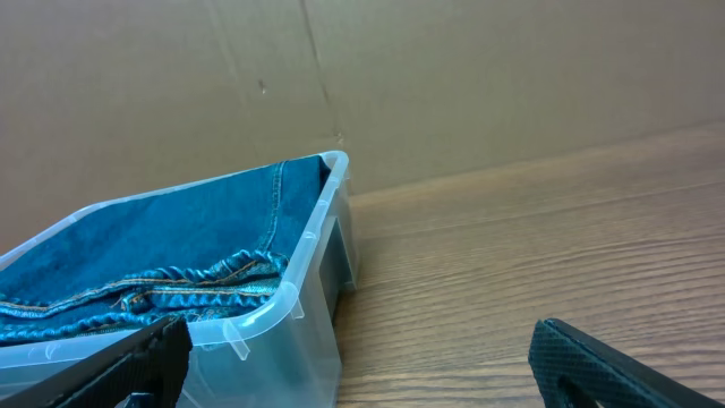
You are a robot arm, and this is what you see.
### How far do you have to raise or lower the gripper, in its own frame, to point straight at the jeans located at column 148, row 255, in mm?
It's 116 millimeters down.

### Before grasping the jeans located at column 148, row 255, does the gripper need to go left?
Yes.

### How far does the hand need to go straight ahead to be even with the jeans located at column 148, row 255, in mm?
Roughly 217 millimeters ahead of the tips.

